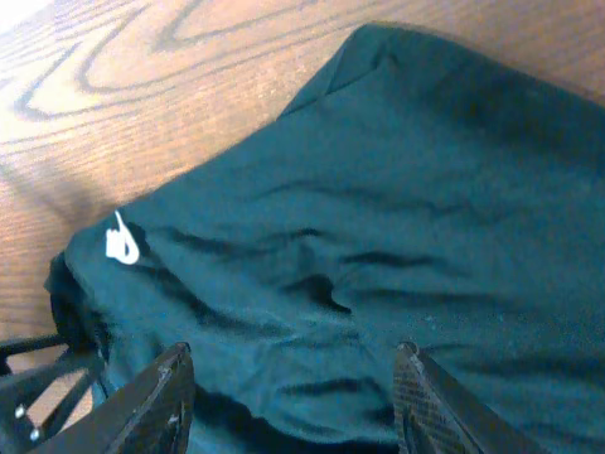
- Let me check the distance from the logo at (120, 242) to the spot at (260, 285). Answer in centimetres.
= 14.3
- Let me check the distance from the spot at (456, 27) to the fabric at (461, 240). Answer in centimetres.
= 13.4
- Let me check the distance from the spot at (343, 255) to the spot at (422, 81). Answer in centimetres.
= 12.1
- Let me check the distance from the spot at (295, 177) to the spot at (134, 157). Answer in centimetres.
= 16.2
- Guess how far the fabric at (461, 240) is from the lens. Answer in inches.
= 9.5
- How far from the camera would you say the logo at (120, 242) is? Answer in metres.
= 0.348
